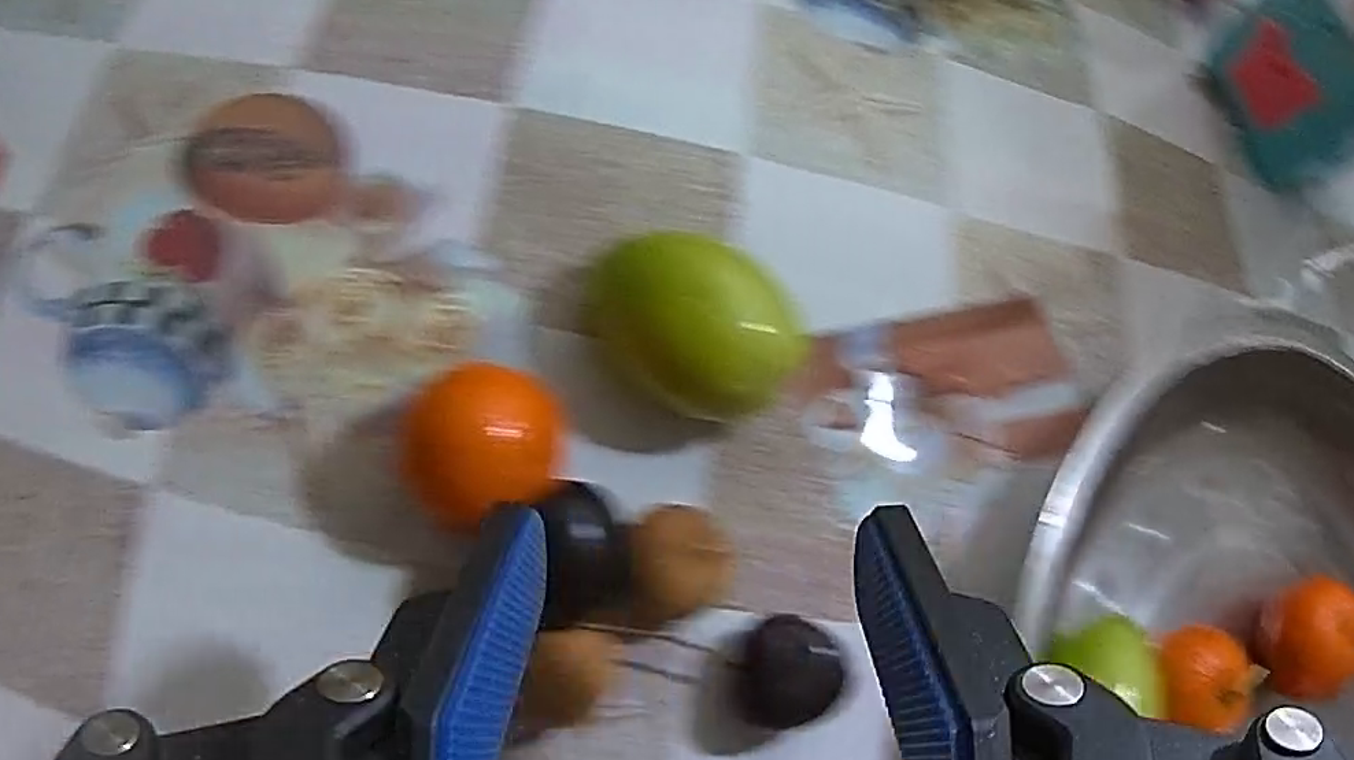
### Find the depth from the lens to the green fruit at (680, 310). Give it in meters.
0.184 meters

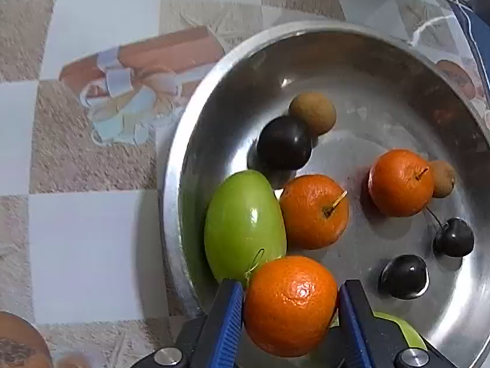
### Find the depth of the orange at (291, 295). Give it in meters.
0.112 meters

